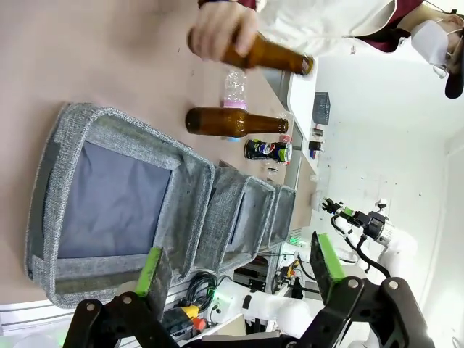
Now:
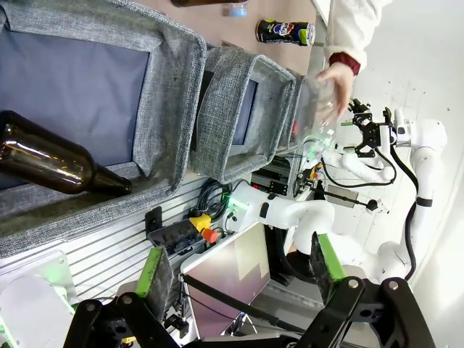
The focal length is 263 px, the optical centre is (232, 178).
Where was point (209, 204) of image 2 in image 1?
[196, 296]
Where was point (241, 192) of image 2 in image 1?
[224, 287]
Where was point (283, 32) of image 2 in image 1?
[266, 151]
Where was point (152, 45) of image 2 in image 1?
[174, 165]
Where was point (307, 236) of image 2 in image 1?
[288, 323]
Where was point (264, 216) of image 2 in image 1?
[246, 307]
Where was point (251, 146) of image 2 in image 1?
[238, 246]
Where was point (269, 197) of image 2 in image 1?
[251, 291]
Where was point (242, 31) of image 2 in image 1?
[234, 150]
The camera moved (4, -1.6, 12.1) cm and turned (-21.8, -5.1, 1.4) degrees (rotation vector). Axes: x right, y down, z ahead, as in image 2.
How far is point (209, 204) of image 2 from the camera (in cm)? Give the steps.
In image 1: (196, 296)
Lens distortion: too large to triangulate
Depth ≈ 85.9 cm
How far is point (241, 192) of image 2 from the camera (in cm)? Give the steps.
In image 1: (224, 287)
Lens distortion: too large to triangulate
Depth ≈ 98.1 cm
